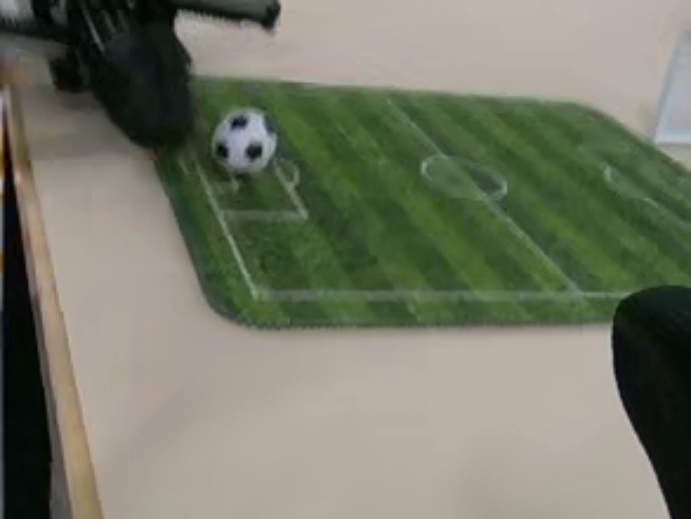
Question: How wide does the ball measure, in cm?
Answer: It measures about 2.2 cm.

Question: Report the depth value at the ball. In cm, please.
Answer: 31.8 cm or so.

